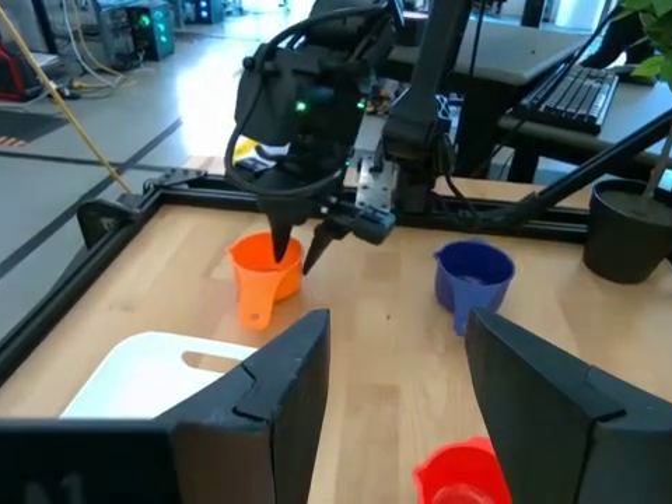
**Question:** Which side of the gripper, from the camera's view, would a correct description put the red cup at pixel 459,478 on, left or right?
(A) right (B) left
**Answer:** A

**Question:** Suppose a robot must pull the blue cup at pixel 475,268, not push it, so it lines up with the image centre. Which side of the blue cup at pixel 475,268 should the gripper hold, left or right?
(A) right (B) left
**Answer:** B

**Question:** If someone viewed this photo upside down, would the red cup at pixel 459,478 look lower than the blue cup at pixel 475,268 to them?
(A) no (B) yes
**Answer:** A

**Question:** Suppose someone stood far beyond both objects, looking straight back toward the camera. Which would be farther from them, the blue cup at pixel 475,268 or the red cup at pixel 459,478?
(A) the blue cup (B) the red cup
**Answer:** B

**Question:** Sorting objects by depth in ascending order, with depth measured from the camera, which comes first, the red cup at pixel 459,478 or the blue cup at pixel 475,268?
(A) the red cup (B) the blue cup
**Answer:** A

